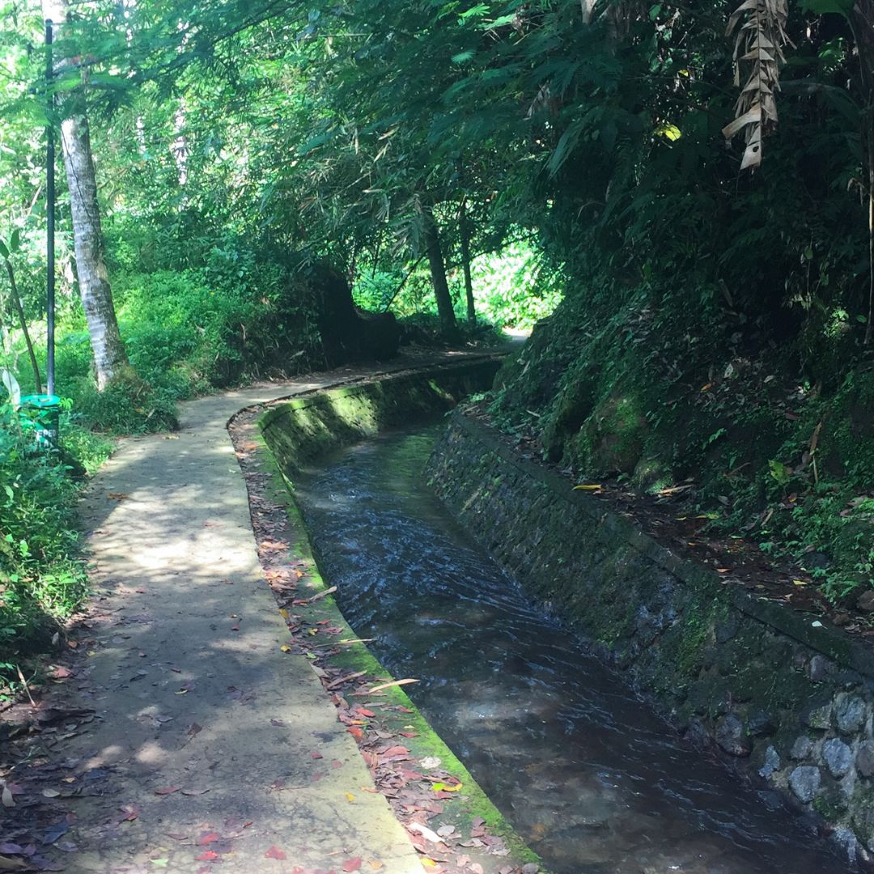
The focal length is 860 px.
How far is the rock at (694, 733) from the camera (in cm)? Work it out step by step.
Opposite edges: (686, 723), (706, 748)
Actual size ≈ 19.5 cm
Size in the image = √((706 − 686)² + (748 − 723)²) = 32 px
Depth = focal length × actual size ÷ size in the image = 860 × 19.5 ÷ 32 = 524.1 cm
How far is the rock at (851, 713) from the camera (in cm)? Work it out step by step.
Opposite edges: (849, 694), (849, 733)
Actual size ≈ 19.1 cm
Size in the image = 733 − 694 = 39 px
Depth = focal length × actual size ÷ size in the image = 860 × 19.1 ÷ 39 = 421.2 cm
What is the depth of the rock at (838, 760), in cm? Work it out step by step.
Opposite edges: (838, 737), (838, 778)
Actual size ≈ 19.5 cm
Size in the image = 778 − 737 = 41 px
Depth = focal length × actual size ÷ size in the image = 860 × 19.5 ÷ 41 = 409.0 cm
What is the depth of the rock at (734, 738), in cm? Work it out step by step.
Opposite edges: (732, 714), (732, 755)
Actual size ≈ 23.4 cm
Size in the image = 755 − 714 = 41 px
Depth = focal length × actual size ÷ size in the image = 860 × 23.4 ÷ 41 = 490.8 cm
